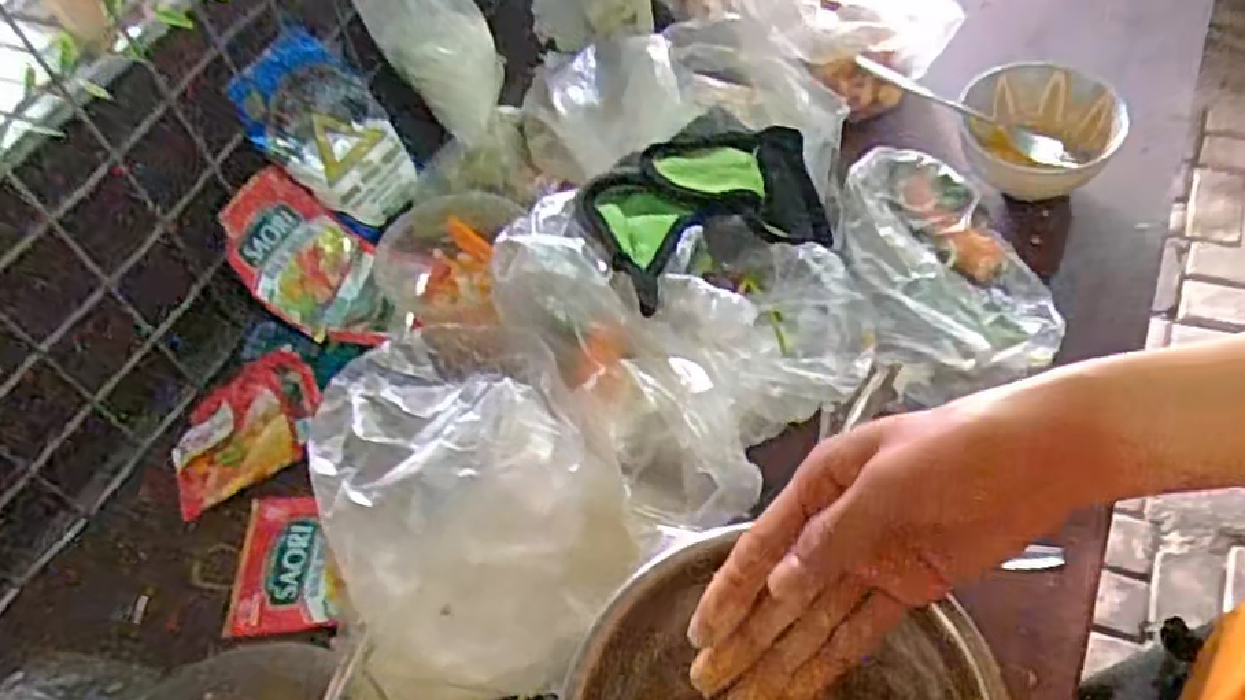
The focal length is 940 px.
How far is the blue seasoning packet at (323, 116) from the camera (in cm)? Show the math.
Edges: (255, 60), (403, 208)
True span ~ 14.5 cm
Span in pixels = sqrt((403 - 255)**2 + (208 - 60)**2) = 209 px
Depth = focal length * true span / span in pixels = 940 * 14.5 / 209 = 65.2 cm
